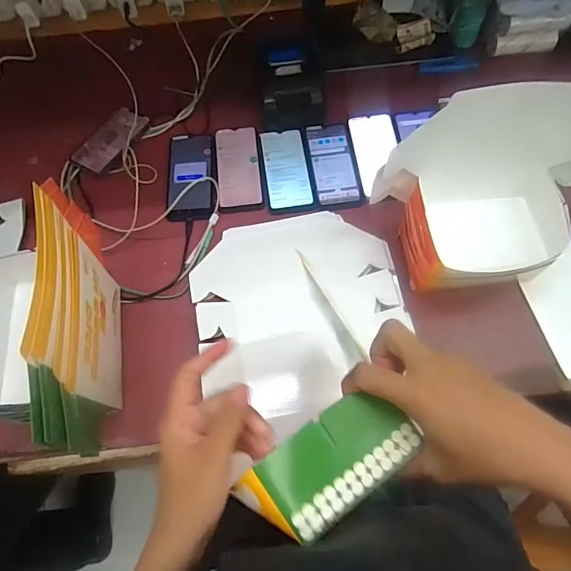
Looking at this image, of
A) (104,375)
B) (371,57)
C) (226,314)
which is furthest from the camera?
(371,57)

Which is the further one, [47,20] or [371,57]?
[371,57]

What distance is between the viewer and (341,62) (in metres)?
0.98

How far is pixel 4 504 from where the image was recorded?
57.1cm

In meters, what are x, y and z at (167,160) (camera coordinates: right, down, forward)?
(-0.201, -0.212, 0.721)

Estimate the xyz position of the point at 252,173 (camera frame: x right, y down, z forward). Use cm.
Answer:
(-5.6, -18.7, 71.2)

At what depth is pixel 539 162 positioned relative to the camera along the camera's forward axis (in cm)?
54.3

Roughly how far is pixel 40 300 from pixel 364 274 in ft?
1.40

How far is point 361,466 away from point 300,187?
1.623 feet

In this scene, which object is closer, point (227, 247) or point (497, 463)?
point (497, 463)

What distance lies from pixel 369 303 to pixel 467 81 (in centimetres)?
57.1

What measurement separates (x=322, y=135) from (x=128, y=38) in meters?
0.44

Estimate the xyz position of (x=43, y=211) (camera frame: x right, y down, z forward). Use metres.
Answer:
(-0.229, -0.070, 0.402)

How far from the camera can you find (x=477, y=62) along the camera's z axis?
83.0cm

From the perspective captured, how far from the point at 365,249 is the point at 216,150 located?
0.31 m

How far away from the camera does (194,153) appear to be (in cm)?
72.6

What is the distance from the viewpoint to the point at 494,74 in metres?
0.84

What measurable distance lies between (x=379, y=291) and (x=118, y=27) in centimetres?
70.2

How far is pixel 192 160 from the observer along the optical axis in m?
0.72

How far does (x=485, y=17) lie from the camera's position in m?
0.78

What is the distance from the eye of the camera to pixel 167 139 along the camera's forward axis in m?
0.74

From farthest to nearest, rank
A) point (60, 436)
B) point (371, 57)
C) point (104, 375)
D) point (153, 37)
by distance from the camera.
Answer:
point (371, 57) > point (153, 37) > point (104, 375) > point (60, 436)

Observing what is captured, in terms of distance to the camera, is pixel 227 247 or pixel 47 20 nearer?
pixel 227 247
